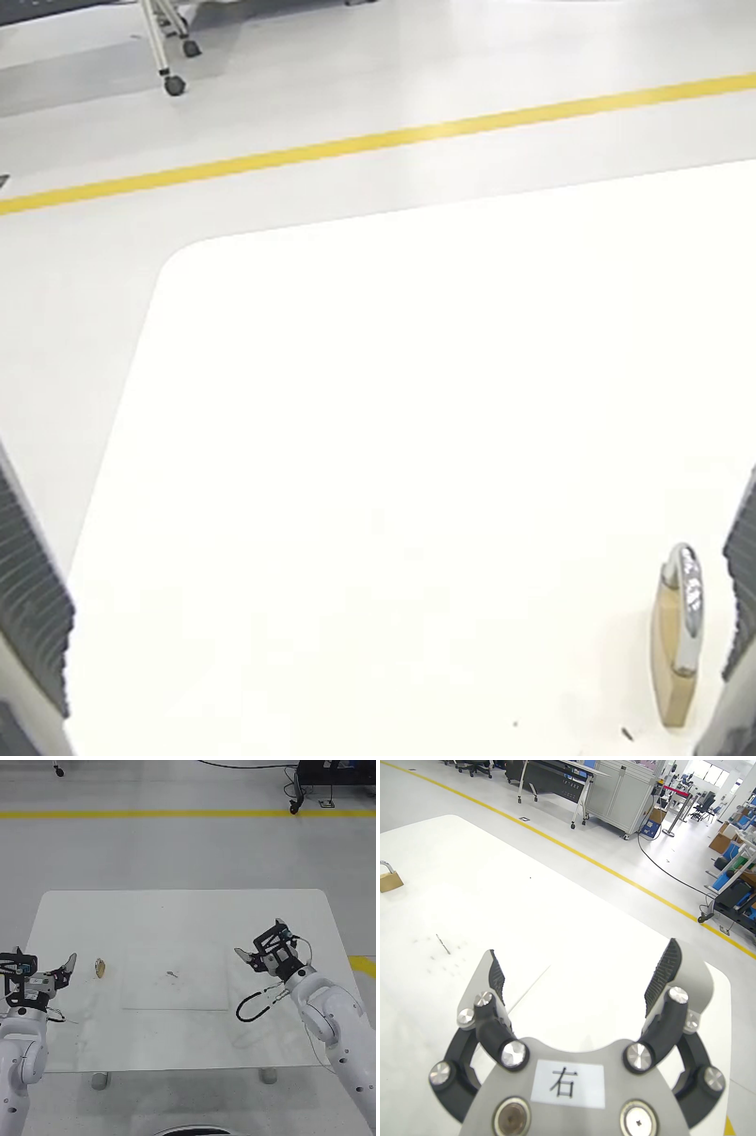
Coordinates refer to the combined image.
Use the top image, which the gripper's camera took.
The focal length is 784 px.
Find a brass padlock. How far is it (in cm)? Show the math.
Position in the image: (678, 641)
Edges: (671, 729), (682, 545)
Size in pixels = sqrt((682 - 671)^2 + (729 - 545)^2) = 184 px
True size ≈ 6.4 cm
Distance = focal length * true size / size in pixels = 784 * 6.4 / 184 = 27.3 cm
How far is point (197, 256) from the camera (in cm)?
50.8
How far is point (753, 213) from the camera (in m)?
0.448
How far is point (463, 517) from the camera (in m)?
0.338
